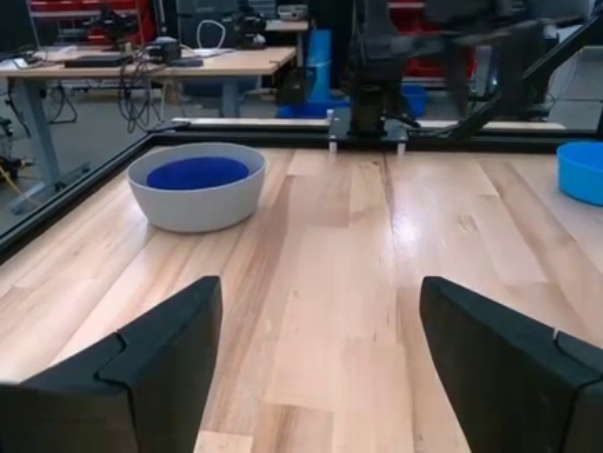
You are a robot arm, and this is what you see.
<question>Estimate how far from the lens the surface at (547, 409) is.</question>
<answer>The camera is separated from the surface at (547, 409) by 6.5 cm.</answer>
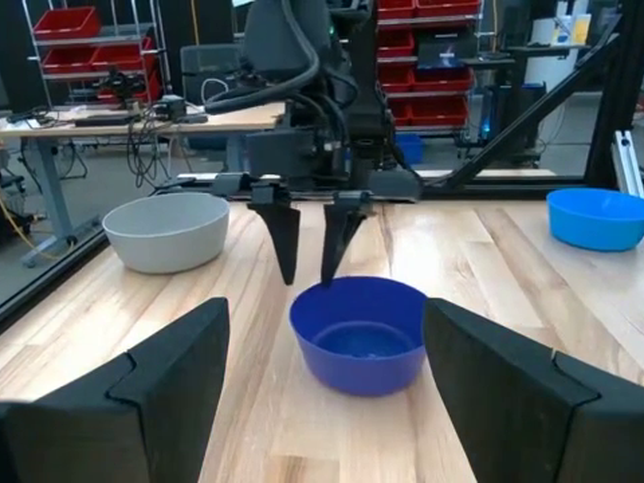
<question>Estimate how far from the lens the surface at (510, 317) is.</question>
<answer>The camera is separated from the surface at (510, 317) by 43.1 cm.</answer>
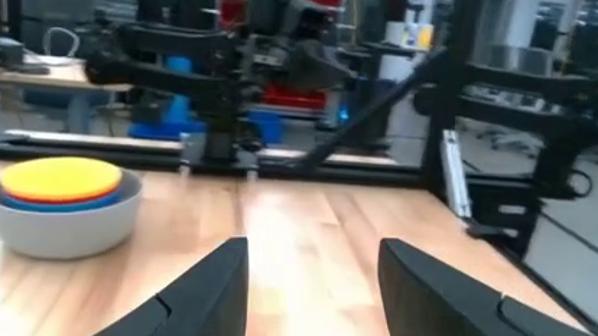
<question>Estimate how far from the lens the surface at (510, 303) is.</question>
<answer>The camera is separated from the surface at (510, 303) by 7.3 cm.</answer>
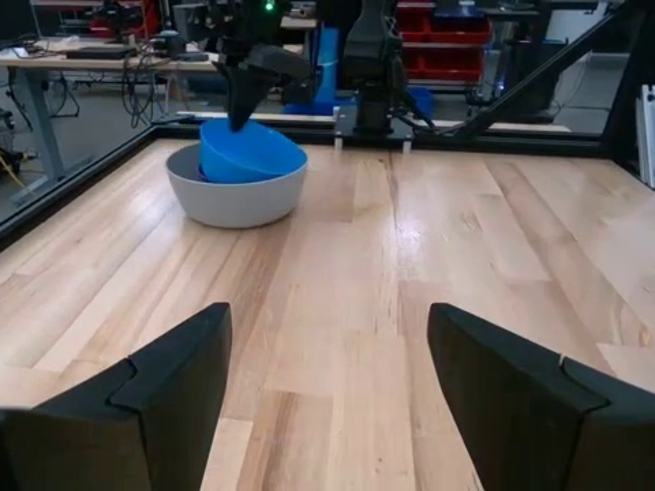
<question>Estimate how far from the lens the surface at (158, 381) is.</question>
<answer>The camera is separated from the surface at (158, 381) by 6.6 cm.</answer>
